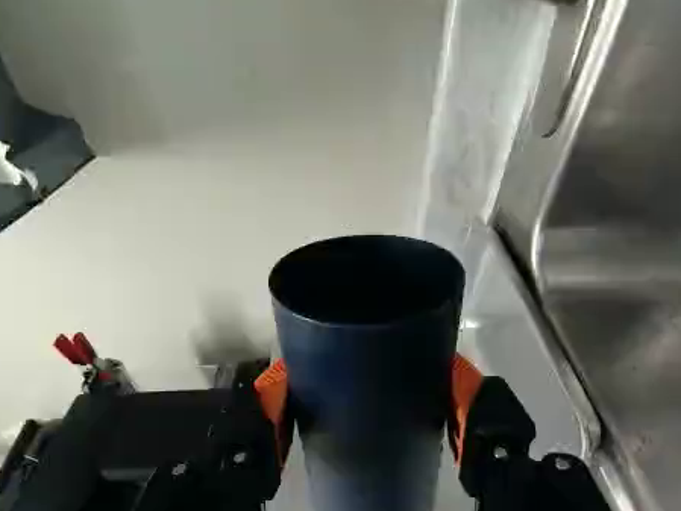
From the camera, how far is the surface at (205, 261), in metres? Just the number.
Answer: 0.606
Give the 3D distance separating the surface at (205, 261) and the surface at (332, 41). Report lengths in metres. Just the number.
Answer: 0.368
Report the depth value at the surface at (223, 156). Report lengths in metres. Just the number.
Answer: 0.504
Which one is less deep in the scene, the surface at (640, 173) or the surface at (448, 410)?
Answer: surface at (448, 410)
